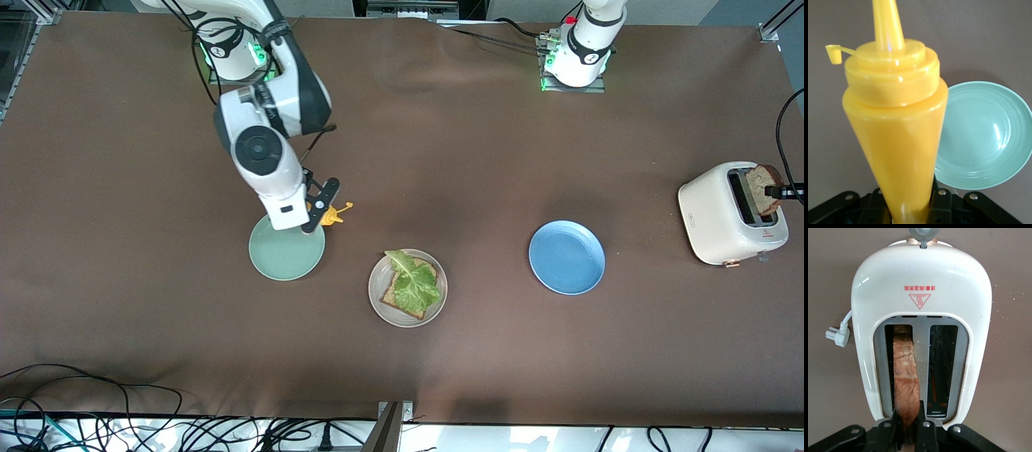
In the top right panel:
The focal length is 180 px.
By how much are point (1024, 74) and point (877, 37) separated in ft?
0.92

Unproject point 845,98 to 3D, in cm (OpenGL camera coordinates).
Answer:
(-2.8, 0.5, -6.9)

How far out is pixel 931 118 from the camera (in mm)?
82

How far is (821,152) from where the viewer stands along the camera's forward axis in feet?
1.20

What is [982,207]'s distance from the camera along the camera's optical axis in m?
0.10

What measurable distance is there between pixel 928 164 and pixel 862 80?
4.6 centimetres

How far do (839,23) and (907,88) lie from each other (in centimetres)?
28.1

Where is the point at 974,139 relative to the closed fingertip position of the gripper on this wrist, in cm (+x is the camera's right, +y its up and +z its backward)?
(10.2, 1.1, -15.3)

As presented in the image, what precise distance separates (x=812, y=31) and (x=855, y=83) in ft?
0.97

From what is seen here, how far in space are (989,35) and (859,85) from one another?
0.855 feet

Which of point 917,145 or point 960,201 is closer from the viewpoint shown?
point 917,145

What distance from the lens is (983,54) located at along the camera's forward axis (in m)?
0.28

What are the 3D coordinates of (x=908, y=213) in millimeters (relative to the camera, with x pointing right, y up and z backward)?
(-6, -55, -97)

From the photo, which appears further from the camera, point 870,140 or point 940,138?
point 940,138

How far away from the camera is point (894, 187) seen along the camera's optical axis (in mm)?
84

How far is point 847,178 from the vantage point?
0.38 m

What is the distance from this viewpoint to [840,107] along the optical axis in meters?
0.33

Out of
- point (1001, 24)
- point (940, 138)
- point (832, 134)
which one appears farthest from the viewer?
point (832, 134)

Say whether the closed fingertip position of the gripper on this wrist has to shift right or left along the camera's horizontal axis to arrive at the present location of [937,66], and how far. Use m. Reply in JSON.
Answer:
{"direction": "right", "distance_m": 0.022}

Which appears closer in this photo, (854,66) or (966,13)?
(854,66)

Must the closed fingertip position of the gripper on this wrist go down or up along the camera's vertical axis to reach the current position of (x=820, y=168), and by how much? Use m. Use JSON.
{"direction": "down", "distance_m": 0.056}

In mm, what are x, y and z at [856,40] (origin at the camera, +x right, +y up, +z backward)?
(-100, 113, -290)

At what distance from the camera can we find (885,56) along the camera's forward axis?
65 mm

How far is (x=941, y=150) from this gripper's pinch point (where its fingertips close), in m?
0.17

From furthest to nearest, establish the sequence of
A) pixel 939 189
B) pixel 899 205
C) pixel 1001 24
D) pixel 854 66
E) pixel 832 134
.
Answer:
pixel 832 134 > pixel 1001 24 > pixel 939 189 > pixel 899 205 > pixel 854 66

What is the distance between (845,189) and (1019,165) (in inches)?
13.75

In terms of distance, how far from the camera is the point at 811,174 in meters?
0.39
